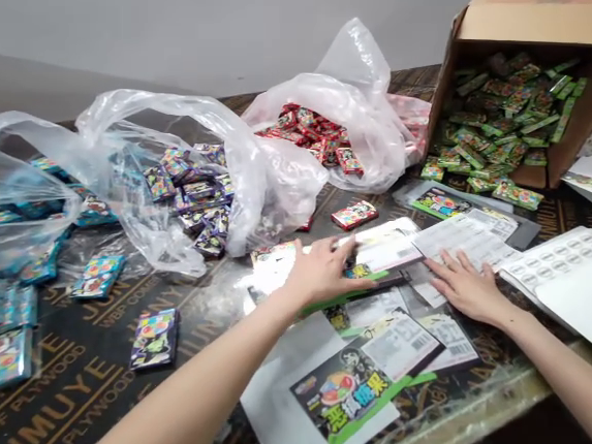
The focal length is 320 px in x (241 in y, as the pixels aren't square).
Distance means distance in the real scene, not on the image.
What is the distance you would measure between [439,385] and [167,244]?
1.563ft

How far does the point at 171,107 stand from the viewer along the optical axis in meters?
0.54

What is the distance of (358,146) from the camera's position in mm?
615

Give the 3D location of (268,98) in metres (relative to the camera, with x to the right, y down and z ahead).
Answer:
(-0.064, -0.369, 0.696)

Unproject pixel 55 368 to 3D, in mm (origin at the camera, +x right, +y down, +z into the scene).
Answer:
(-299, 238, 506)

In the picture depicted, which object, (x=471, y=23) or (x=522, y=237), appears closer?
(x=471, y=23)

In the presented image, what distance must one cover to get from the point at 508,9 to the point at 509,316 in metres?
0.63

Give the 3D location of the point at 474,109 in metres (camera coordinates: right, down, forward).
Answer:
(0.456, -0.378, 0.730)

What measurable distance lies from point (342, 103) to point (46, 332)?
0.66 m

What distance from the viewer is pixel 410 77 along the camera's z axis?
3.632 ft

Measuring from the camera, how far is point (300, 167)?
0.56 metres

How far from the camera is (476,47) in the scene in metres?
0.59

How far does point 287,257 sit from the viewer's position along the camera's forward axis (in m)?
0.56

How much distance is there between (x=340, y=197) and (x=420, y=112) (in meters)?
0.34

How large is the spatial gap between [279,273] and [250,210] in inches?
5.55

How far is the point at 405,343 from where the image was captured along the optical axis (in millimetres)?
456

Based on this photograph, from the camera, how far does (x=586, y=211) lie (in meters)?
0.59

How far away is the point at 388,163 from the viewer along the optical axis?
61.1 centimetres

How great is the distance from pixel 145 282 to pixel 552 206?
768mm
